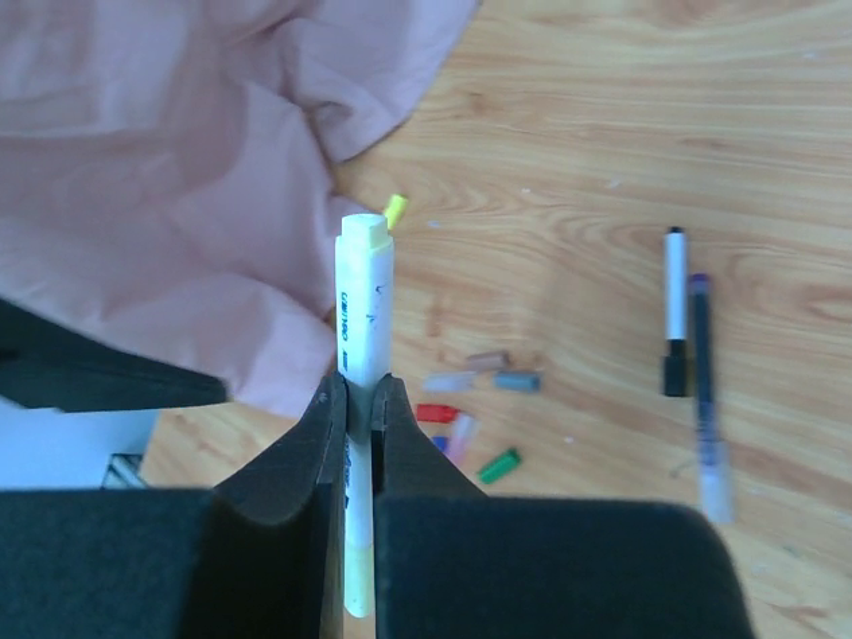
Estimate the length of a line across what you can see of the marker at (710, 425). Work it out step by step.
Actual span ≈ 14.0 cm
Edge pixels: (696, 274), (719, 522)
Span in pixels = √((719 − 696)² + (522 − 274)²) = 249 px
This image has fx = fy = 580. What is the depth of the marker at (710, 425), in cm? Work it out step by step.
Depth = focal length × actual span ÷ span in pixels = 580 × 14.0 ÷ 249 = 32.6 cm
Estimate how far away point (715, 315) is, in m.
0.338
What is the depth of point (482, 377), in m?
0.421
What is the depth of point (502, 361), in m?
0.405
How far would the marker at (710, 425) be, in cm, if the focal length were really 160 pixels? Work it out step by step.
Depth = focal length × actual span ÷ span in pixels = 160 × 14.0 ÷ 249 = 9.0 cm
